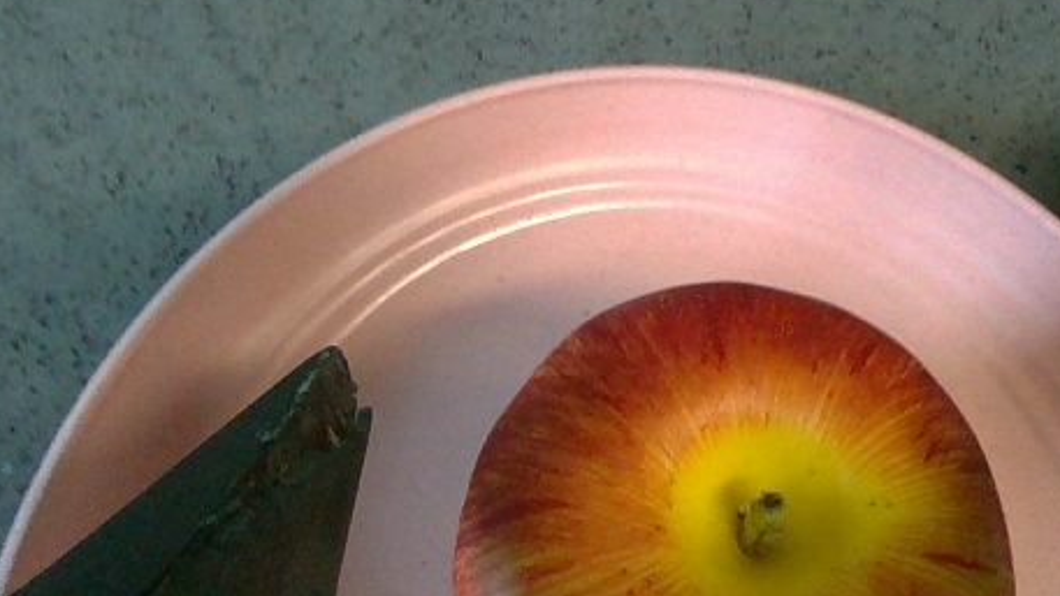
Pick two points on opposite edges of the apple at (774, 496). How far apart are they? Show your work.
True size ≈ 6.2 cm
Opposite edges: (467, 496), (996, 496)
Apparent size = 996 - 467 = 529 px
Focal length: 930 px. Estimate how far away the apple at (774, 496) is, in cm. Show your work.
Depth = focal length * true size / apparent size = 930 * 6.2 / 529 = 10.9 cm
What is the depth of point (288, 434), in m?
0.082
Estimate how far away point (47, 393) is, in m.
0.173
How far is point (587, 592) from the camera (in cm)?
9.7
